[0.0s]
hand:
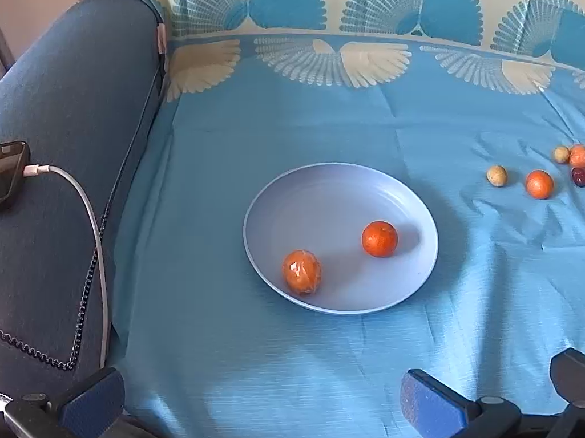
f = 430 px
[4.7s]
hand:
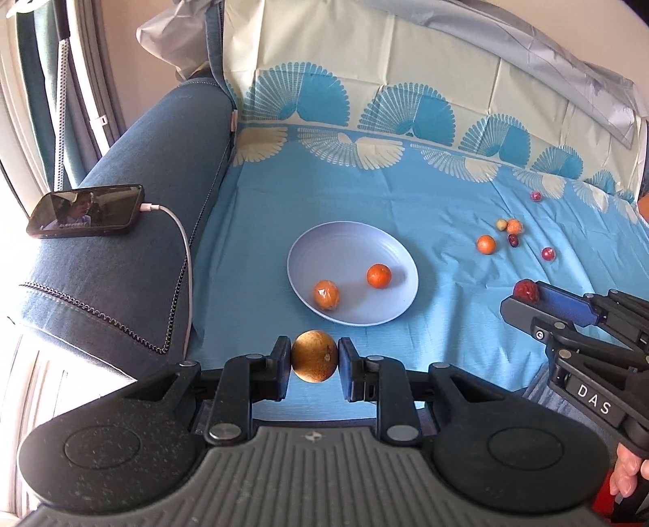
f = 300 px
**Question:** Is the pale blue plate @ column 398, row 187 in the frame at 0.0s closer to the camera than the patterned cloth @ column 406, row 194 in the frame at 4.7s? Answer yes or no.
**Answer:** Yes.

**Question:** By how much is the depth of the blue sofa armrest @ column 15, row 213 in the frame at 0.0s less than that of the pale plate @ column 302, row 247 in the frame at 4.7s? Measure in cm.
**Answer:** 16.5 centimetres.

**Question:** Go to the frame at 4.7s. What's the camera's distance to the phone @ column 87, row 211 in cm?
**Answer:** 27.1 centimetres.

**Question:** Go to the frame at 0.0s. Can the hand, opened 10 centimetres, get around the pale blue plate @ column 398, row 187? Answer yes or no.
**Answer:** No.

